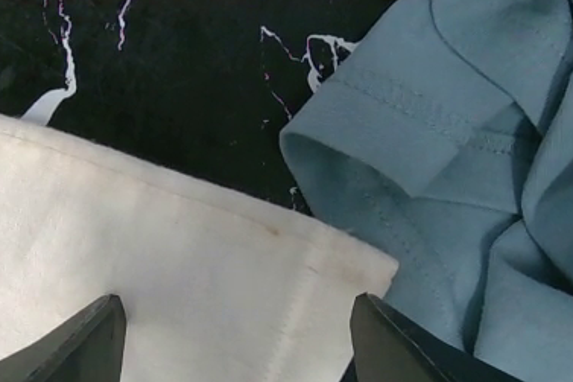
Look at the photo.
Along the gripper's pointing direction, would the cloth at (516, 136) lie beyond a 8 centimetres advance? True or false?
false
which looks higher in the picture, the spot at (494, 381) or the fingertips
the fingertips
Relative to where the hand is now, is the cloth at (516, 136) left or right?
right
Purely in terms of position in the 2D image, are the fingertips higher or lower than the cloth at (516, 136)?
lower
